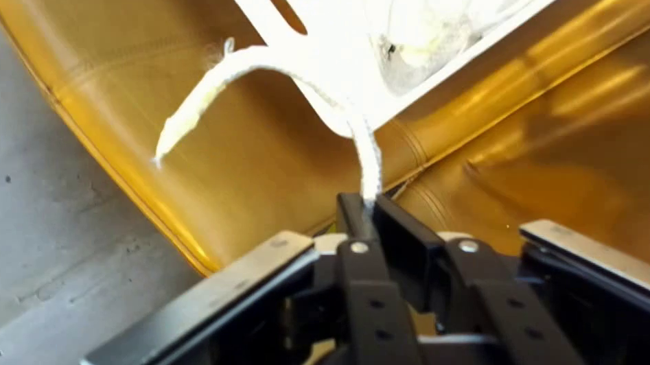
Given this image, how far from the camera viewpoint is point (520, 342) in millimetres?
87

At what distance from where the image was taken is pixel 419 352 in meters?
0.084

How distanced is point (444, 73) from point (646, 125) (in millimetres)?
221

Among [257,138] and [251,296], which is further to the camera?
[257,138]

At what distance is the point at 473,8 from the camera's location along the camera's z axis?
0.317m

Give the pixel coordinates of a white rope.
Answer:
[258,57]

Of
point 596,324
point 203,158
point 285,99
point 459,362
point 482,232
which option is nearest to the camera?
point 459,362

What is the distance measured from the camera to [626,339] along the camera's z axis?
4.49 inches

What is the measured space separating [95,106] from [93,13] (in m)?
0.083

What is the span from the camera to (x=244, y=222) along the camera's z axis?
13.76 inches

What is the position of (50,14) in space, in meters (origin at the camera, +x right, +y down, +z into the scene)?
(-0.196, -0.121, 0.344)

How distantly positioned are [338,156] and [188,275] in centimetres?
24.8

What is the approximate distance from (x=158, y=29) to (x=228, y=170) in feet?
0.451

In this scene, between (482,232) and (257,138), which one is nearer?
(257,138)

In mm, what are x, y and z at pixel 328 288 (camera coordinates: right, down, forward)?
(1, 26, 123)

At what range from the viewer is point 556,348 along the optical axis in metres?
0.086

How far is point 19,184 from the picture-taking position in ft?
1.466

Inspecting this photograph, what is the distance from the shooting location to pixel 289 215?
1.245 ft
